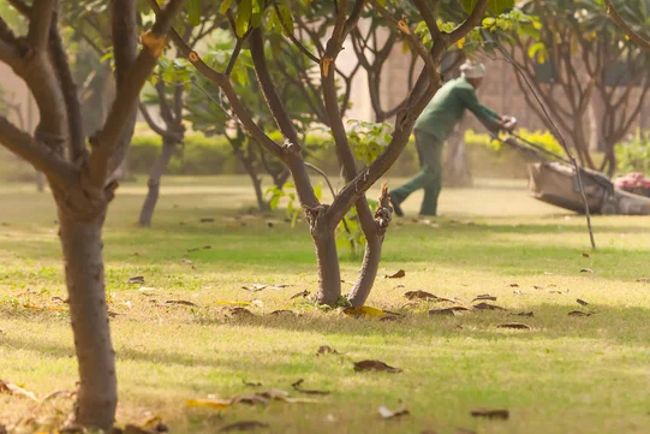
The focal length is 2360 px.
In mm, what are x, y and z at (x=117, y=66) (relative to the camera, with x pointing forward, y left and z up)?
(8046, 709, 513)

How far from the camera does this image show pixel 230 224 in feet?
91.0

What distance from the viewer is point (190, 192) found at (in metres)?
45.8

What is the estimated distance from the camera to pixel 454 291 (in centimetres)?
1531

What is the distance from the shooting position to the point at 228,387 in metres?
9.05

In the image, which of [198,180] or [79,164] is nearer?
[79,164]

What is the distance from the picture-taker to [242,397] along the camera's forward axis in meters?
8.47

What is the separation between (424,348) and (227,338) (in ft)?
3.55

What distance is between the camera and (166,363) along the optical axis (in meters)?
10.1

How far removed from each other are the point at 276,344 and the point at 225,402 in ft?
8.74

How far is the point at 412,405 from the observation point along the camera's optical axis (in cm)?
839

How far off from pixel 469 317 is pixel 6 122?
5.36 metres

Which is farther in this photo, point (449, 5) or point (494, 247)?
point (449, 5)

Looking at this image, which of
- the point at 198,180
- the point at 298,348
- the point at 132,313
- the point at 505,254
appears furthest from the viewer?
the point at 198,180

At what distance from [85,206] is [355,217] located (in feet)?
41.4

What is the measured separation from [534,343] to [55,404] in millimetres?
3305

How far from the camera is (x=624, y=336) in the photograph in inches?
453

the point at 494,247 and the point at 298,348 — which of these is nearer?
the point at 298,348

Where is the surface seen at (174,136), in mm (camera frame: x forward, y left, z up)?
(26804, 1708, 915)

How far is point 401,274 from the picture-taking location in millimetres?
16650

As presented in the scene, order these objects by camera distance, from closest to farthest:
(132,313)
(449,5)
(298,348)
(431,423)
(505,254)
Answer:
(431,423) < (298,348) < (132,313) < (505,254) < (449,5)

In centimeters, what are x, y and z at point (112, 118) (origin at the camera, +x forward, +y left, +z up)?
(792, 71, 33)

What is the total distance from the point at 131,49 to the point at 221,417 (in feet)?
4.32
